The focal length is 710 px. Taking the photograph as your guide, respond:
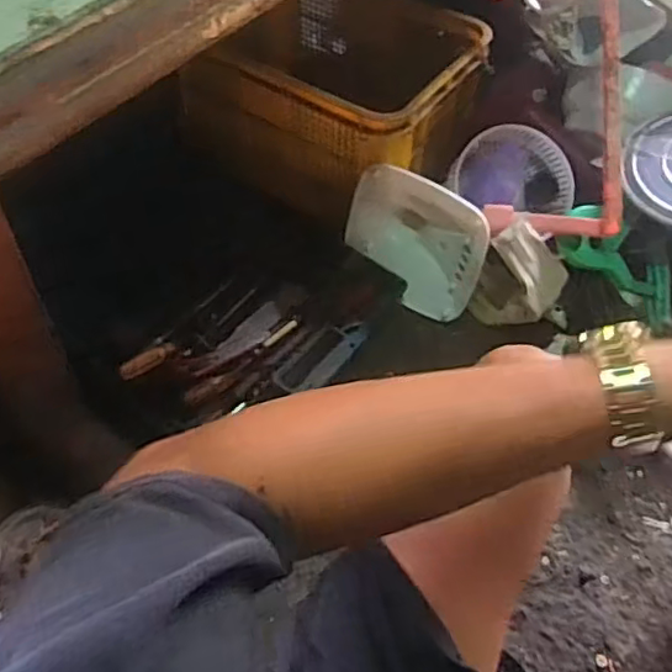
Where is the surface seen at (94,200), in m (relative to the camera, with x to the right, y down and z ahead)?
(-0.371, -0.214, 1.069)

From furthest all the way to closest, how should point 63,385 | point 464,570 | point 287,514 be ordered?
point 63,385 > point 464,570 > point 287,514

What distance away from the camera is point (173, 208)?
1.122 meters

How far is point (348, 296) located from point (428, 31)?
497mm

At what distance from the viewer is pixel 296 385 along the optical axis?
3.483ft

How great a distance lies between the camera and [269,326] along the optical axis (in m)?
1.130

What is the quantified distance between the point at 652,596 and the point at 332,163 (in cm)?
75.7

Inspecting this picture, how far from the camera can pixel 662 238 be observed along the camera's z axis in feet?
3.568

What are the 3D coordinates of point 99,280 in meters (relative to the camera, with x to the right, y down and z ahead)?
(-0.364, -0.093, 1.093)

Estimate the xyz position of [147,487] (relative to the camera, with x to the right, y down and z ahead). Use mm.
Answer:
(-83, 63, 330)

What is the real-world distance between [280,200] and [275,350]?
0.836ft

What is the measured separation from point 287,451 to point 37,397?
703 millimetres

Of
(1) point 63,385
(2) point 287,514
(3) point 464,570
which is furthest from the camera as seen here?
(1) point 63,385

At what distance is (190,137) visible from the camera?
1105 millimetres

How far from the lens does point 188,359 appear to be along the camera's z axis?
1058mm

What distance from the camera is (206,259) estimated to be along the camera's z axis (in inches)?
45.28

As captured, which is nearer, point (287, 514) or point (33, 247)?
point (287, 514)

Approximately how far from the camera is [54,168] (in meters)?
1.029

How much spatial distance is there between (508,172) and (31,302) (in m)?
0.754

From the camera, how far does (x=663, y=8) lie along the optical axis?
1094 mm

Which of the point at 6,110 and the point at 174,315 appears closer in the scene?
the point at 6,110

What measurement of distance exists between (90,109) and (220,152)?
2.462ft

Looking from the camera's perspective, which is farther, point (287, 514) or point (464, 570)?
point (464, 570)
